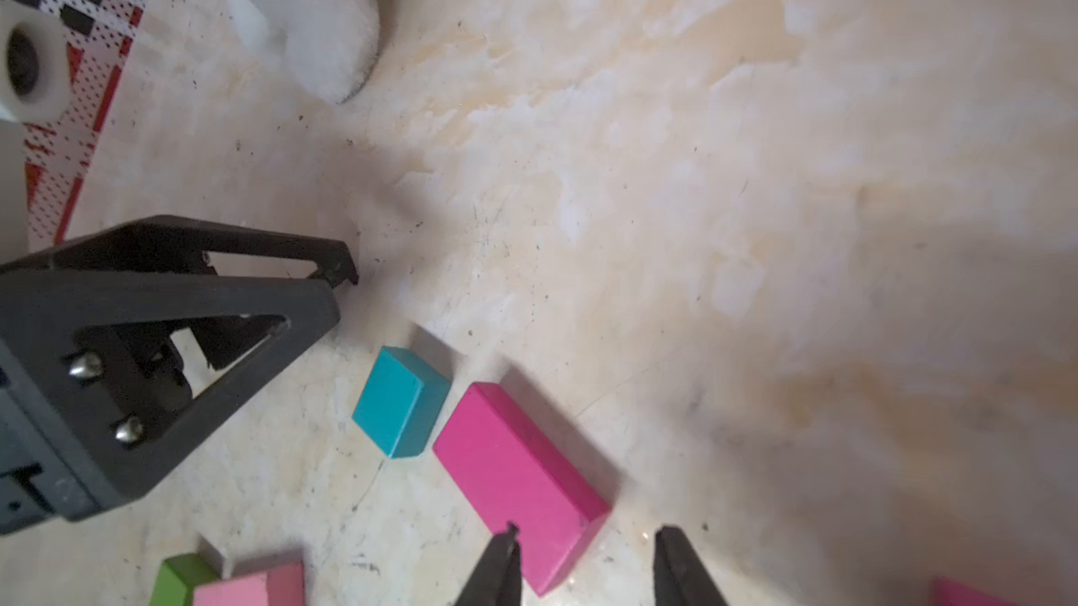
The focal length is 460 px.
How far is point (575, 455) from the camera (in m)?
0.152
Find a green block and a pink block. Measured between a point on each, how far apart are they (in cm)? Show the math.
Green block: at (182, 573), depth ≈ 22.8 cm
Pink block: at (515, 476), depth ≈ 14.4 cm
Offset across the image ≈ 19.3 cm
Depth offset = 22.8 - 14.4 = 8.4 cm
Total distance = √(offset across the image² + depth offset²) = √(19.3² + 8.4²) = 21.0 cm
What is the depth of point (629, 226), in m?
0.157
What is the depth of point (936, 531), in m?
0.106
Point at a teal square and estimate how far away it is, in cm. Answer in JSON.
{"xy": [406, 390], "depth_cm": 17.2}
